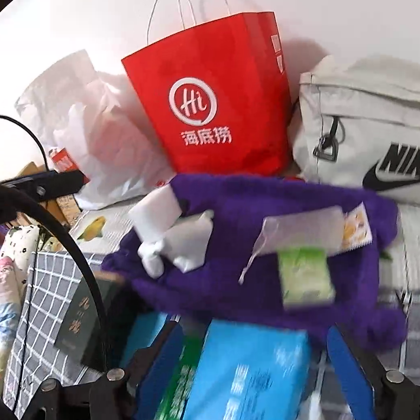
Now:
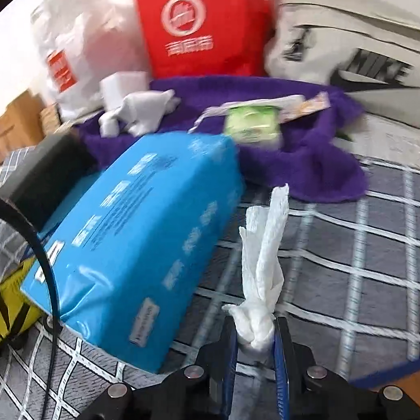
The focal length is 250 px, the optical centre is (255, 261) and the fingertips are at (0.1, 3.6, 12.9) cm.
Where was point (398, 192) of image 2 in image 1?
out of view
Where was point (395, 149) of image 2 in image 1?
out of view
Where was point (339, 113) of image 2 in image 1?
[380, 238]
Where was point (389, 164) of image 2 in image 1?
out of view
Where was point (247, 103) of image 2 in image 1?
[291, 236]
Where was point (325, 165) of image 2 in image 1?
[376, 332]
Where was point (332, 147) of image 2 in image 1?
[383, 314]
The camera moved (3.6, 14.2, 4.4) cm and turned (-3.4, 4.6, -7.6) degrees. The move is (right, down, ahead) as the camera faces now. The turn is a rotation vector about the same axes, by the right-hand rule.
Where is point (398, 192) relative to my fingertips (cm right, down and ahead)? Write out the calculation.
In image 1: out of view, so can't triangulate
Depth by eye ≈ 18.8 cm
Right of the camera ≈ 12.6 cm
Down from the camera ≈ -6.0 cm
From the fingertips = (right, down, depth) − fingertips = (12.6, -6.0, 18.8) − (0.1, 3.6, 12.9) = (12.5, -9.6, 5.9) cm
Is that point where the fingertips would close? no
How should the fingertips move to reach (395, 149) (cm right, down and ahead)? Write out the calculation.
In image 1: out of view, so can't triangulate
Depth by eye ≈ 24.2 cm
Right of the camera ≈ 16.6 cm
Down from the camera ≈ -13.3 cm
From the fingertips = (right, down, depth) − fingertips = (16.6, -13.3, 24.2) − (0.1, 3.6, 12.9) = (16.5, -16.9, 11.3) cm
Is that point where the fingertips would close? no
